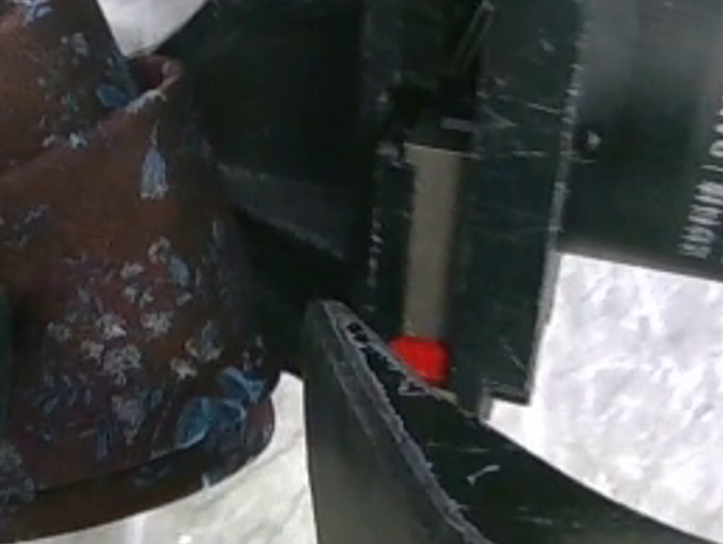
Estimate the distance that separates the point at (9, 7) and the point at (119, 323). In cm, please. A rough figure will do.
5cm.
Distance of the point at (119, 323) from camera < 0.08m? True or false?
False.
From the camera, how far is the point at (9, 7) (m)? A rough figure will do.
0.14m.
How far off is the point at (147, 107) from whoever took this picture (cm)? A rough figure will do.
15cm.
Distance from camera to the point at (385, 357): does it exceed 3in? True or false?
True.
